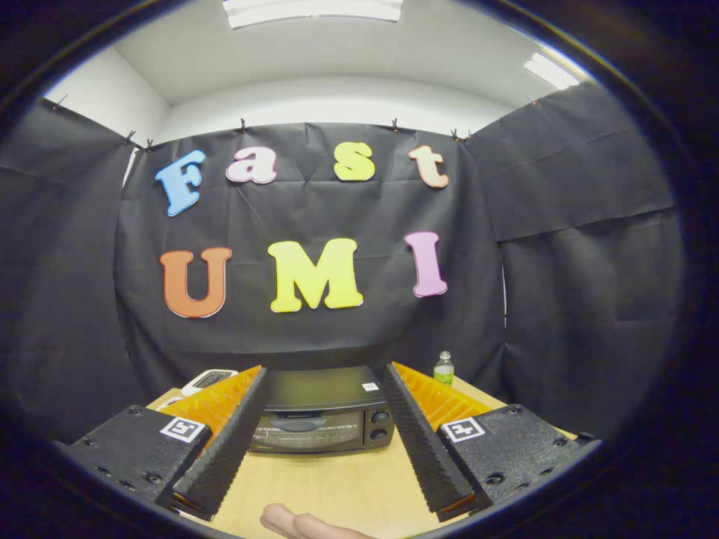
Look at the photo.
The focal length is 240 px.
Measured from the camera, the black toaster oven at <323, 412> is 36.7 cm away.
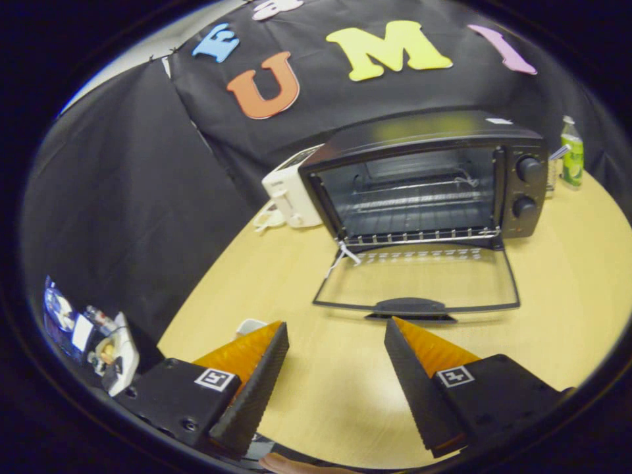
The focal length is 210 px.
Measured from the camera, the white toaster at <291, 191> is 42.7 cm away.
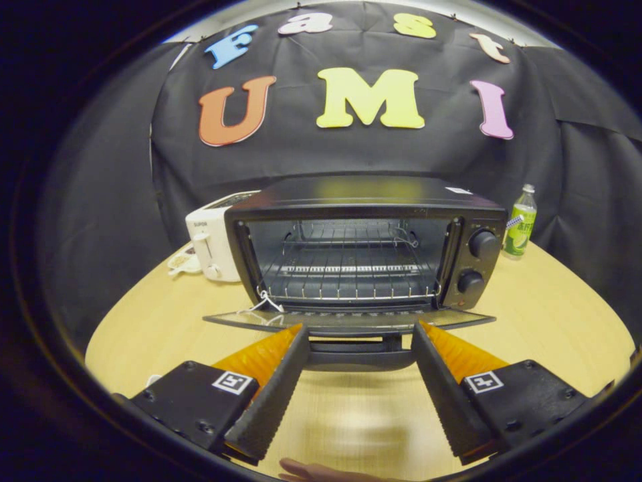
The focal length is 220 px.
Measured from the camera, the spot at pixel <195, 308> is 30.4 cm away.
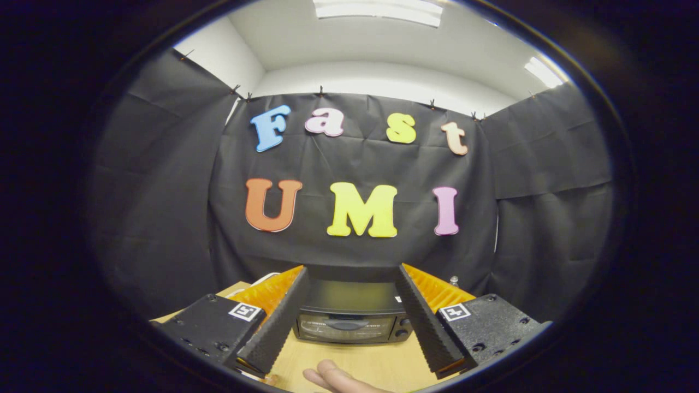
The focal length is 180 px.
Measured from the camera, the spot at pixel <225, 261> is 67.7 cm away.
